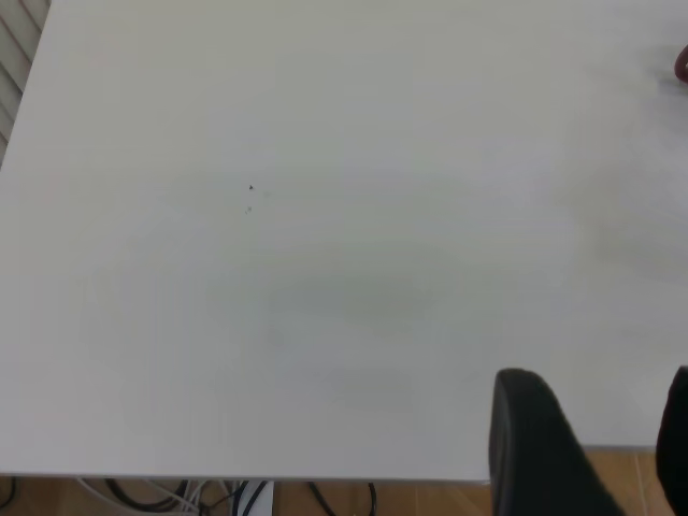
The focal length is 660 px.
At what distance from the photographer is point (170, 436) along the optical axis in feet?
1.509

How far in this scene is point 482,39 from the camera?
0.620 meters

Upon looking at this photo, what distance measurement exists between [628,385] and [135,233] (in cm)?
39.1

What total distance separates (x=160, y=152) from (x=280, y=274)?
0.533ft

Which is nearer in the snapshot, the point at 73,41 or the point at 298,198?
the point at 298,198

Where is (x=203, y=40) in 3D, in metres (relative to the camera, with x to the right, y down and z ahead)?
(-0.140, -0.215, 0.631)

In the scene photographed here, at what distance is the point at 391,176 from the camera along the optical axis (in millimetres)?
553

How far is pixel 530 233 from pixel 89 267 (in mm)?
349

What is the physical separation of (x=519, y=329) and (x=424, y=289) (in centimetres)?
7.6

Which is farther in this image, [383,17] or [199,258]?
[383,17]

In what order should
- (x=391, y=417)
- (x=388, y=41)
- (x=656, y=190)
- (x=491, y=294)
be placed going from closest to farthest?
(x=391, y=417), (x=491, y=294), (x=656, y=190), (x=388, y=41)

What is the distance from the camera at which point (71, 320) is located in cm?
50.3

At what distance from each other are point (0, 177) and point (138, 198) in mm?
123

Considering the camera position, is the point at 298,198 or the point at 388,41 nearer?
the point at 298,198

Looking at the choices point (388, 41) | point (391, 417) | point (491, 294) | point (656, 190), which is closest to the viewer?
point (391, 417)

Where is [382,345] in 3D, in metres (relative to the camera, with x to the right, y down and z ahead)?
(0.023, 0.059, 0.485)

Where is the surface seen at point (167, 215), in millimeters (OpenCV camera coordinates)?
(-151, -41, 543)

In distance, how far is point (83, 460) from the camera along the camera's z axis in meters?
0.455

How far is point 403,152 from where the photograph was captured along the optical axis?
1.853 feet

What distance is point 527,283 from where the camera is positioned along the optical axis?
503 millimetres

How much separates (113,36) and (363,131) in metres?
0.267

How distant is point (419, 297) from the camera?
0.501 meters

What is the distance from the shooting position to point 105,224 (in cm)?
54.1
